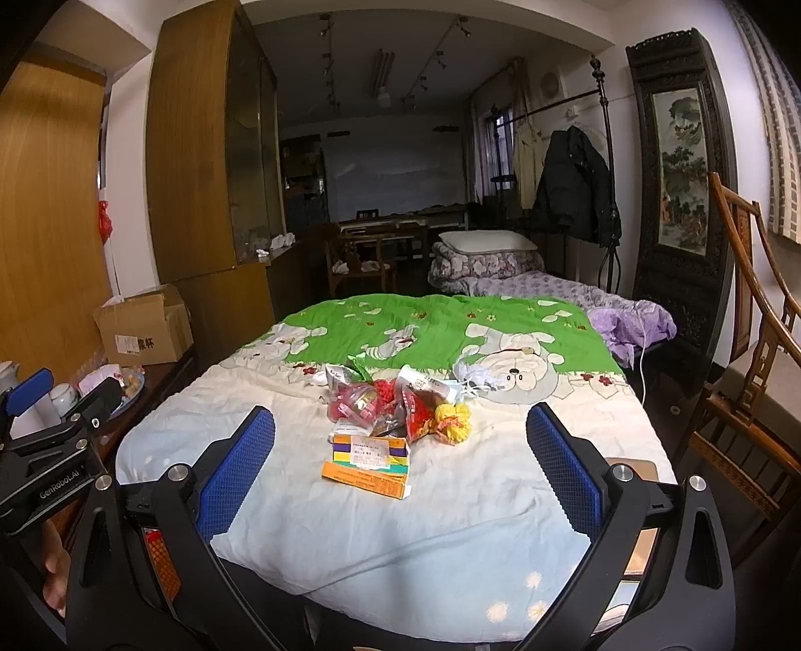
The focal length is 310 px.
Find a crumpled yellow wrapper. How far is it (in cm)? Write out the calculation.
Position in the image: (453, 423)
Edge pixels: (435, 424), (470, 422)
Size in pixels = √((470 - 435)² + (424 - 422)²) = 35 px
True size ≈ 4.7 cm
Depth = focal length · true size / size in pixels = 310 · 4.7 / 35 = 41.6 cm
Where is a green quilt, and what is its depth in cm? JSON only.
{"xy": [426, 320], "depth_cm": 80.7}
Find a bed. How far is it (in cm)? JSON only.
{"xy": [310, 540], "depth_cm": 25.9}
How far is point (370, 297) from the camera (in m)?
1.061
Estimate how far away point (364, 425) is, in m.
0.405
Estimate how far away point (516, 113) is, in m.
2.408
